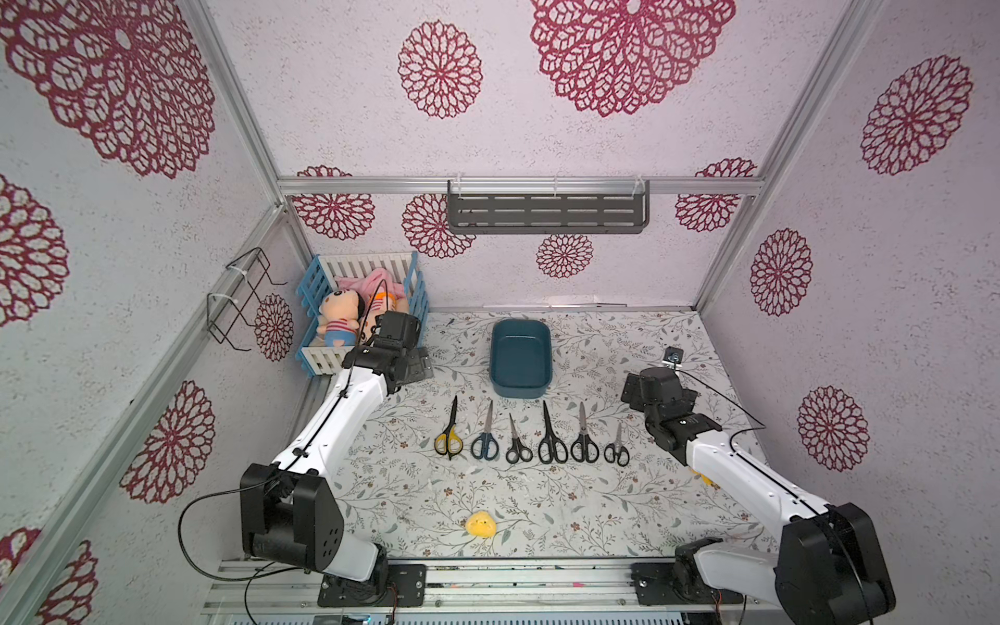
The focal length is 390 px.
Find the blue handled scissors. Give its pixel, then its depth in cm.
(485, 446), 94.7 cm
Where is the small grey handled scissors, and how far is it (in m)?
(526, 454), 0.931 m
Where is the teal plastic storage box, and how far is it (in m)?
(521, 351), 1.122 m
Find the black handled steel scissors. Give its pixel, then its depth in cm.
(584, 448), 93.7 cm
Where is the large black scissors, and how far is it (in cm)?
(552, 449), 93.5 cm
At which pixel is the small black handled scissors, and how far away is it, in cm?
(613, 451), 93.5 cm
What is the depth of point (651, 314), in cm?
123.5
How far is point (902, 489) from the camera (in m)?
0.655
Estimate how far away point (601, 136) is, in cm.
90.2
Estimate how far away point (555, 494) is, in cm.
87.4
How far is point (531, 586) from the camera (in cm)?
76.9
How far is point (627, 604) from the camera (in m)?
0.737
